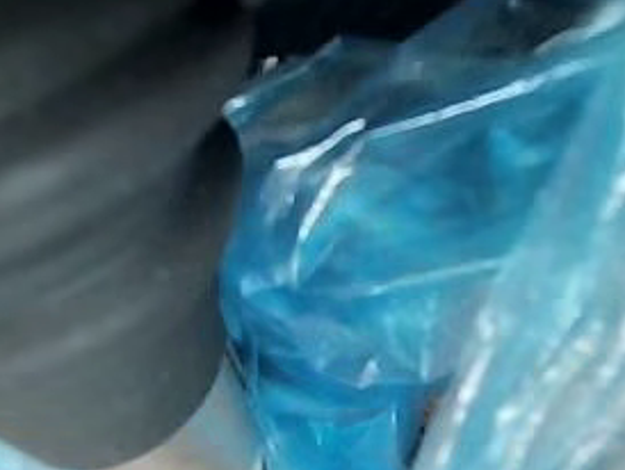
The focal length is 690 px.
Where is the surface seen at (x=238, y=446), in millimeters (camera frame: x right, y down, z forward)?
(-11, 31, 99)

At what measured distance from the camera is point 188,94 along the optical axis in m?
0.07

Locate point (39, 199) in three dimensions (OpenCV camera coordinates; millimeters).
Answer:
(-25, -3, 62)

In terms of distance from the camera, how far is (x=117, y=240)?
71 millimetres

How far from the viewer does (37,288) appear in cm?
7.1

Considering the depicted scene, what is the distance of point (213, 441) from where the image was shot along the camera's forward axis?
0.09 metres

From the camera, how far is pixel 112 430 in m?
0.09

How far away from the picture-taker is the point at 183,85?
65mm

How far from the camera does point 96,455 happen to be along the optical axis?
0.09m

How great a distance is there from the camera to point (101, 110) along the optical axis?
0.06m

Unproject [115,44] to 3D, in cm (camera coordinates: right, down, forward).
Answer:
(-1.7, -1.6, 6.0)

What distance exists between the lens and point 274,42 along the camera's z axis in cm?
11.4
